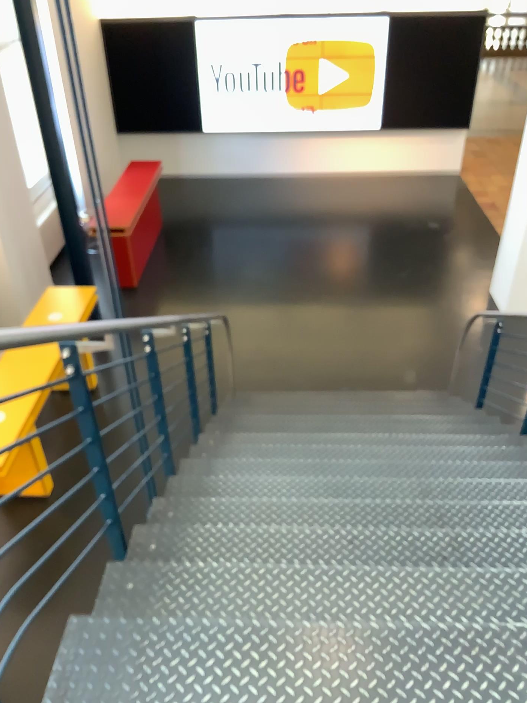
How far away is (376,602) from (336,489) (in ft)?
3.44

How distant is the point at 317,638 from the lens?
1.58 m

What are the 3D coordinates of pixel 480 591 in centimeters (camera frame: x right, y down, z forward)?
(65, 71, 182)

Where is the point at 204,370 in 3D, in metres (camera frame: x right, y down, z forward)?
(-0.42, 0.14, 4.33)

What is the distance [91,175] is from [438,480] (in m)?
2.05

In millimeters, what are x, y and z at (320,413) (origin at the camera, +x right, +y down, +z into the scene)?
(432, 469, 4658)

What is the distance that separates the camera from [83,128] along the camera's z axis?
2.09 m

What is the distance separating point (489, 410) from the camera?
4.74 metres

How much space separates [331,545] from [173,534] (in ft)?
1.95

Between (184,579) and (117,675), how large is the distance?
1.49 ft

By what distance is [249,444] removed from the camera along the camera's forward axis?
3824 millimetres

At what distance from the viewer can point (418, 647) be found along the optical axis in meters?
1.54

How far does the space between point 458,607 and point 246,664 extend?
62 centimetres

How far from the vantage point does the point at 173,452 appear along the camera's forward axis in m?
3.47

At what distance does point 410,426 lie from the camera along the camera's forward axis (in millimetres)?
4213

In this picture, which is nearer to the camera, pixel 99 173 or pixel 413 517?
pixel 99 173

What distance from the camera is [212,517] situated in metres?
2.47

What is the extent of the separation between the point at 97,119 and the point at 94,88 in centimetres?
10

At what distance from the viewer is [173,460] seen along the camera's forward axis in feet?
11.1
